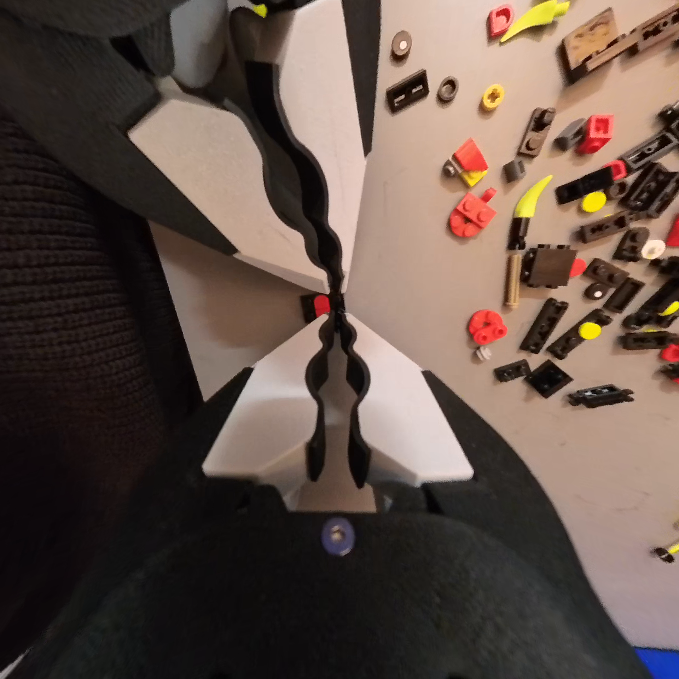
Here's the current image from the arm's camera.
<question>what's the real distance point (392, 175) to point (164, 488)</question>
<answer>About 14.6 cm, straight-line.</answer>
<question>what depth is point (347, 31) at</question>
<answer>The camera is 7.6 cm from point (347, 31).</answer>
<question>How much distance separates the camera from point (346, 131)?</question>
<answer>The depth is 9.2 cm.</answer>
